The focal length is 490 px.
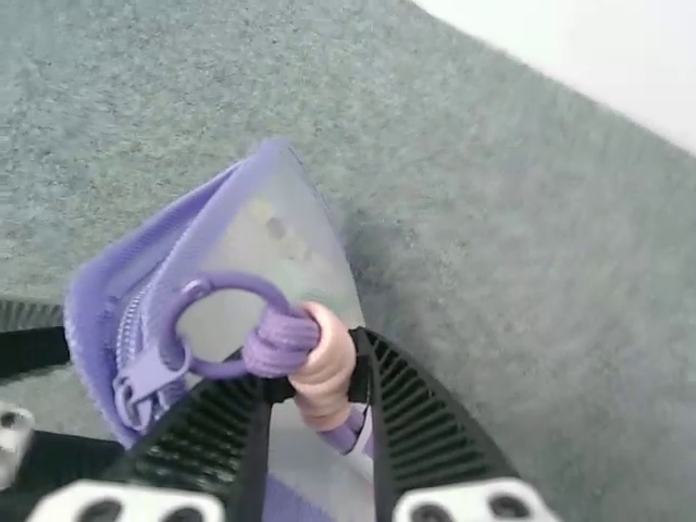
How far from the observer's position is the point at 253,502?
0.277 feet

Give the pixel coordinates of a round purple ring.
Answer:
(219, 281)

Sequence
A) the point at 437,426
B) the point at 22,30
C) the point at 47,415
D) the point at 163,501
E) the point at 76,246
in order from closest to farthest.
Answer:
the point at 163,501 → the point at 437,426 → the point at 47,415 → the point at 76,246 → the point at 22,30

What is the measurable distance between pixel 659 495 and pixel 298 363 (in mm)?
280

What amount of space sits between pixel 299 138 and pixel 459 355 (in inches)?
8.28

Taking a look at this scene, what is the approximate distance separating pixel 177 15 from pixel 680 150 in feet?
1.508

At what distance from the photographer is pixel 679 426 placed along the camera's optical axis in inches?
11.81

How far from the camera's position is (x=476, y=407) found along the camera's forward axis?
29.9 centimetres

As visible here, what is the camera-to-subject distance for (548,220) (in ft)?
1.208

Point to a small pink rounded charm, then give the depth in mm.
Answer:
[323, 375], 108 mm

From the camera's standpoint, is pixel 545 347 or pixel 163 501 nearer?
pixel 163 501

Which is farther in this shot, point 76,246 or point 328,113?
point 328,113

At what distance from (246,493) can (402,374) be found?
0.043m

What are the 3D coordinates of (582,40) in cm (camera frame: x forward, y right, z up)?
(40.7, 18.4, 18.3)

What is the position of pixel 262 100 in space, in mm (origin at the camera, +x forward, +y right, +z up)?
(413, -81, 135)

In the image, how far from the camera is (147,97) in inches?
16.07

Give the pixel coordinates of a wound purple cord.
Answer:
[276, 337]

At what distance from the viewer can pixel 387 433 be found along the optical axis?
9.5 centimetres

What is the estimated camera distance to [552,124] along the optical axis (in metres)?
0.416

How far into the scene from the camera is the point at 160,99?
408mm
